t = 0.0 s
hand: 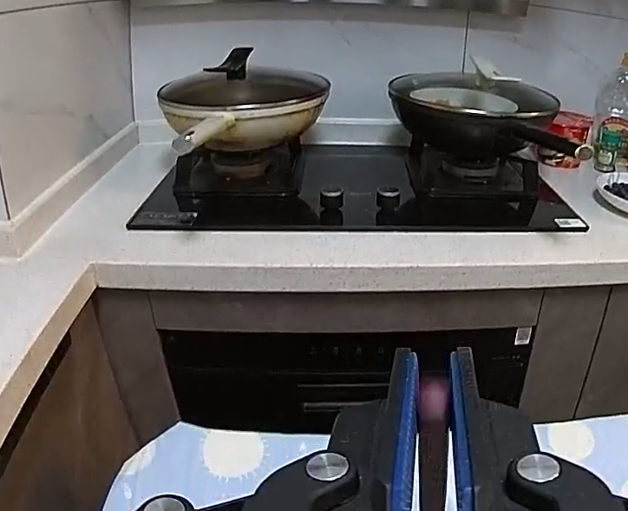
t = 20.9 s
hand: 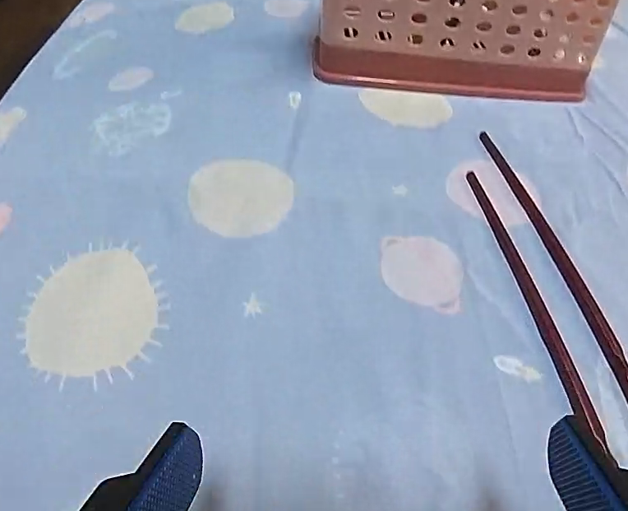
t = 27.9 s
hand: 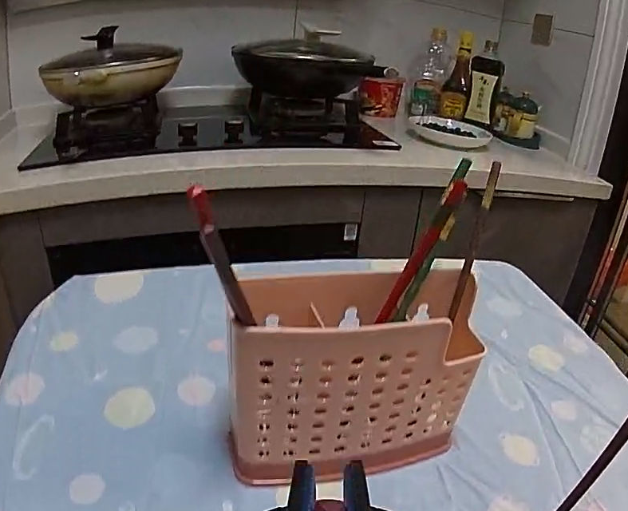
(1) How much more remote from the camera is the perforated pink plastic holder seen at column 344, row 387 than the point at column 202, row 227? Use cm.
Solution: I'd say 8.5cm.
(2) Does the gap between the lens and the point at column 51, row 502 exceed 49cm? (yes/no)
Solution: No
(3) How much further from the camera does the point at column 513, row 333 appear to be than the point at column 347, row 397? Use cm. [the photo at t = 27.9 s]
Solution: Estimated 23.7cm.
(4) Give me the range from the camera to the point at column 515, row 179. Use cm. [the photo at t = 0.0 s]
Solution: About 95.6cm.
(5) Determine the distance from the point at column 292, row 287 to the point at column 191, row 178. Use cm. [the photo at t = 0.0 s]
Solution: 34.7cm
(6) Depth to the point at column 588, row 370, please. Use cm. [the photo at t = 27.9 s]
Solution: The point at column 588, row 370 sits about 49.8cm away.
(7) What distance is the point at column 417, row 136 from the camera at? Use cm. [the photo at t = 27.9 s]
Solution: Around 112.8cm.
